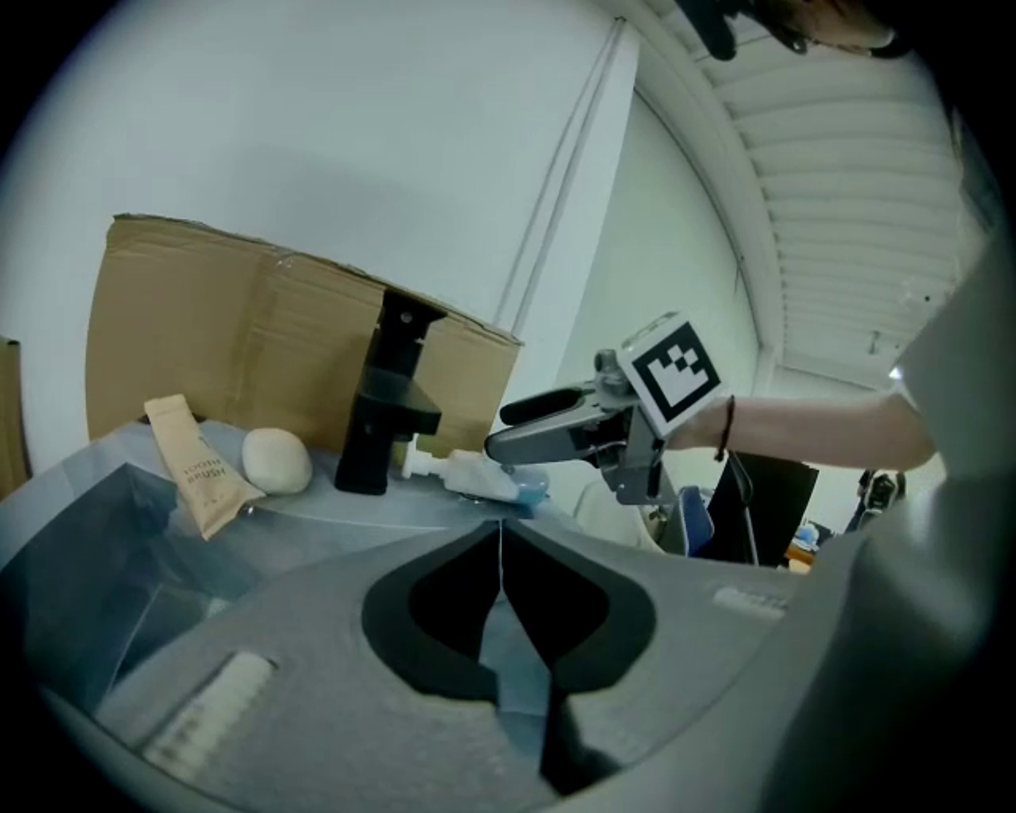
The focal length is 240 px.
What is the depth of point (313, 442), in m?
0.224
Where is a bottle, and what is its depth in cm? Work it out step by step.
Location: (467, 472)
Edge pixels: (470, 494), (481, 454)
Size in the image = sqrt((481 - 470)**2 + (494 - 454)**2) = 41 px
Actual size ~ 4.5 cm
Distance = focal length * actual size / size in the image = 240 * 4.5 / 41 = 26.3 cm
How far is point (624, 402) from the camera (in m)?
0.155
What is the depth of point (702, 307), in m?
1.031
